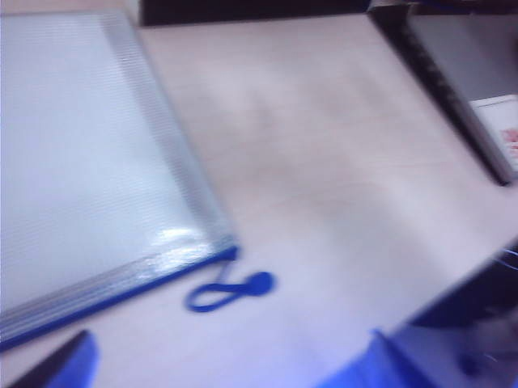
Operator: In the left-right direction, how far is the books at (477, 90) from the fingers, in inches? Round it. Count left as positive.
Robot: -10
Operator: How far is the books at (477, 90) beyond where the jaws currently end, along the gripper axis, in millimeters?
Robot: 371
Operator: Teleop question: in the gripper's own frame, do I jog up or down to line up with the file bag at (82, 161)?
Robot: down
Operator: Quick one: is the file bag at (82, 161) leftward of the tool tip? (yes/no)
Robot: yes
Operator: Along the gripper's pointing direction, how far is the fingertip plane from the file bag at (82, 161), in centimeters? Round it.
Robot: 17
